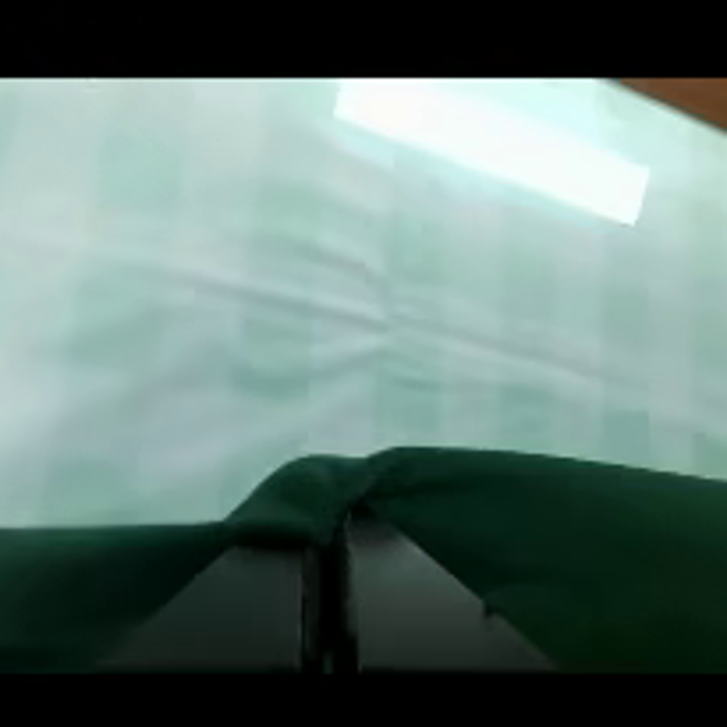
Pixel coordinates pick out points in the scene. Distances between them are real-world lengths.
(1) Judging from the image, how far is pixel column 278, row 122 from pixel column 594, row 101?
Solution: 233 mm
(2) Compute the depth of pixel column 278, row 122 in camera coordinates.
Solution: 453 mm
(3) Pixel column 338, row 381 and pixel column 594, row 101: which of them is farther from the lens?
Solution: Pixel column 594, row 101
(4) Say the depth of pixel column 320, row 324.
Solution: 438 mm
